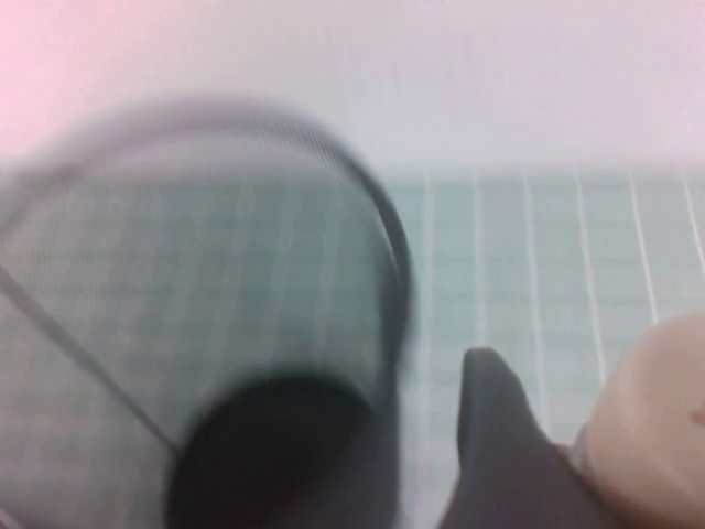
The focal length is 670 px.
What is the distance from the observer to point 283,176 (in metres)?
0.591

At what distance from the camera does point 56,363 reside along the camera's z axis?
54.0 centimetres

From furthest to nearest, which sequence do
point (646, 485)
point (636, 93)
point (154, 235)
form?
point (154, 235) → point (636, 93) → point (646, 485)

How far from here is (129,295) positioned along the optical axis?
1.835 ft

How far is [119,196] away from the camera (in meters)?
0.622

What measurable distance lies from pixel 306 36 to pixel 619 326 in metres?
0.298

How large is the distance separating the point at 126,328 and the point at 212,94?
0.654ft

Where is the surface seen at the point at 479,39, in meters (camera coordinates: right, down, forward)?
(0.089, -0.165, 0.461)

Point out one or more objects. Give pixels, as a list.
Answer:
- beige-capped bottle (649, 442)

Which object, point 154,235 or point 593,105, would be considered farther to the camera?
point 154,235

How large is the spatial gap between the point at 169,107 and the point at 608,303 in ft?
1.218

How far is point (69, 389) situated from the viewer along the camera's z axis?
1.717 ft

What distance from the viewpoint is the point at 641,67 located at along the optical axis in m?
0.448

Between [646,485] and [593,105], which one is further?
[593,105]

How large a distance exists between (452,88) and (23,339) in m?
0.400

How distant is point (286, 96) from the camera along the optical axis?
20.33 inches

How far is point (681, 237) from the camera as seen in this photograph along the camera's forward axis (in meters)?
0.512

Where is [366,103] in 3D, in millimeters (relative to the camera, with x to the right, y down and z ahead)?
(12, -134, 509)
